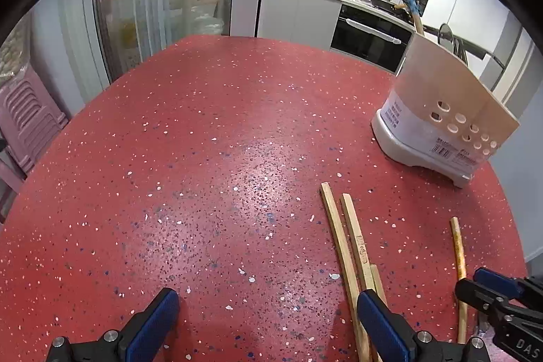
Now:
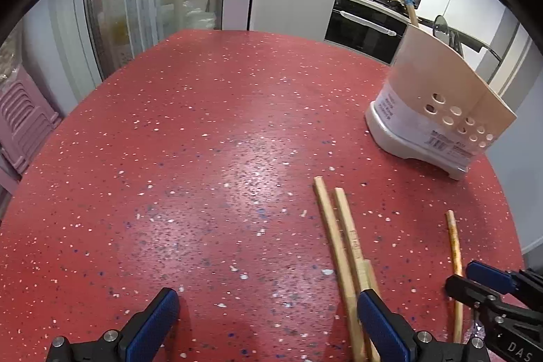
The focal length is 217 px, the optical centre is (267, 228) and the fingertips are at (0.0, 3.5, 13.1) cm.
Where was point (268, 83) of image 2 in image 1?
[277, 90]
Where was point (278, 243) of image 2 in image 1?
[286, 247]
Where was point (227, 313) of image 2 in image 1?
[234, 315]
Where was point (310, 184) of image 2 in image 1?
[318, 190]
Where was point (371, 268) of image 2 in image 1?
[377, 273]
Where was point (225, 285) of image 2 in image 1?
[233, 287]
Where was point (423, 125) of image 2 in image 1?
[428, 132]
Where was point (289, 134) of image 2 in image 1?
[297, 140]
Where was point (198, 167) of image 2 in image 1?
[207, 170]
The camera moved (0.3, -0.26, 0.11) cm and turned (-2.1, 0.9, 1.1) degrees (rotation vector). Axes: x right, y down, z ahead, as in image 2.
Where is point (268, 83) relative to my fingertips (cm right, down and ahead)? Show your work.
Match in image 1: (277, 90)
Lens distortion: too large to triangulate
Depth ≈ 21.9 cm
Right of the camera ≈ 0.1 cm
Down from the camera ≈ -17.4 cm
From the fingertips = (right, down, depth) − fingertips = (0.1, -17.4, 21.9) − (0.0, 3.5, 13.1) = (0.1, -20.9, 8.8) cm
Between the fingers? no
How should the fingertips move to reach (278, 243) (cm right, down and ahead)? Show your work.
Match in image 1: (286, 247)
Lens distortion: small
Corrected for the turn = (286, 247) rotated by (2.1, -0.9, -1.1) degrees = (283, 239)
Parallax in x = 283 − 278 = 5 px, too small to triangulate
Depth ≈ 13.3 cm
Right of the camera = (x − centre x) × depth ÷ focal length = (278 − 267) × 13.3 ÷ 217 = 0.7 cm
Down from the camera = (y − centre y) × depth ÷ focal length = (243 − 228) × 13.3 ÷ 217 = 0.9 cm
From the fingertips = (right, down, depth) − fingertips = (0.7, 0.9, 13.3) − (0.0, 3.5, 13.1) = (0.7, -2.6, 0.2) cm
Between the fingers? no
